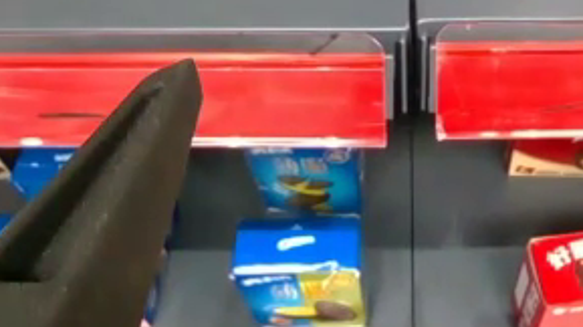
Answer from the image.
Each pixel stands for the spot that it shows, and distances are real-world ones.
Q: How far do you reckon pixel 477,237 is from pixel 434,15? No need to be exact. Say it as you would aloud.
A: Three hundred ninety-eight millimetres.
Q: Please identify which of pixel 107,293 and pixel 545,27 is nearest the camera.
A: Pixel 107,293.
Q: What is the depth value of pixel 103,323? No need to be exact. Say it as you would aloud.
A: Ninety millimetres.
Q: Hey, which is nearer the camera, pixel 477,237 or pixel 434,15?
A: Pixel 434,15.
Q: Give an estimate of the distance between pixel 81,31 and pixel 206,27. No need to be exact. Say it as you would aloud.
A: Forty-eight millimetres.
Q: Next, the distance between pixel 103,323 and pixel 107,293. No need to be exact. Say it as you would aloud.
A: Four millimetres.
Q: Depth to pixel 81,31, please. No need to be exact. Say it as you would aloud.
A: Two hundred seventy-two millimetres.
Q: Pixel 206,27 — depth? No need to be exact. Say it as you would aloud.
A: Two hundred sixty-five millimetres.
